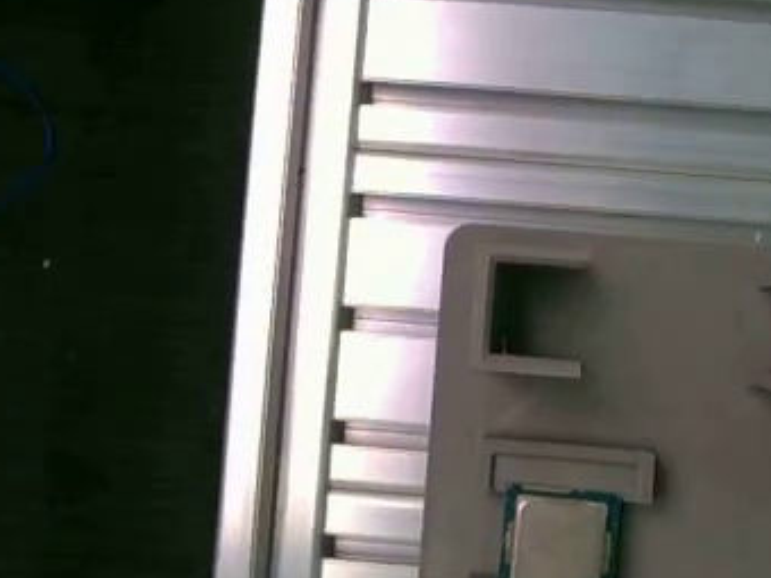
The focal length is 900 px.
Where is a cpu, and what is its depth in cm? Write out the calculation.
Position in the image: (558, 547)
Edge pixels: (502, 540), (617, 550)
Size in pixels = √((617 − 502)² + (550 − 540)²) = 115 px
Actual size ≈ 3.8 cm
Distance from the camera = focal length × actual size / size in pixels = 900 × 3.8 / 115 = 29.7 cm
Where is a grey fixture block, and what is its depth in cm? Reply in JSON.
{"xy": [744, 479], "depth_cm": 30.5}
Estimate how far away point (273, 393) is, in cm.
31.6
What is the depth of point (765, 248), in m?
0.308
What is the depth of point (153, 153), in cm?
118.1
